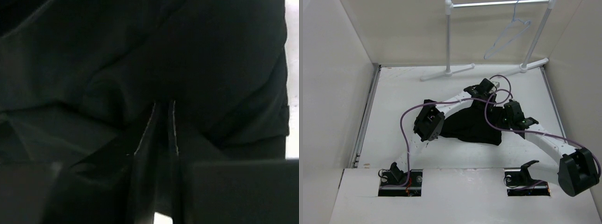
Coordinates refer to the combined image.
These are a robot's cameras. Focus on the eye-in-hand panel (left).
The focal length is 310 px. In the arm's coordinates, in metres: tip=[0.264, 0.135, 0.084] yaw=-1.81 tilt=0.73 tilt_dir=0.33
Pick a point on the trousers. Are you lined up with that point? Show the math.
Trousers: pixel (221, 35)
Where the gripper would land if it went straight down: (165, 107)
Offset right in the image ≈ 0.020 m
Offset up in the image ≈ 0.033 m
Image right, in the arm's axes = (cos(yaw), sin(yaw)) = (cos(-1.81), sin(-1.81)) = (-0.237, -0.972)
Image up, in the arm's axes = (-sin(yaw), cos(yaw)) = (0.972, -0.237)
Move = offset right × image right + offset up × image up = 0.020 × (-0.237, -0.972) + 0.033 × (0.972, -0.237) = (0.027, -0.027) m
Goal = tip + move = (0.264, 0.135) + (0.027, -0.027) = (0.291, 0.108) m
Distance to move = √(0.027² + (-0.027)²) = 0.038 m
Lined up (within 0.02 m)? 0.038 ≥ 0.02, so no
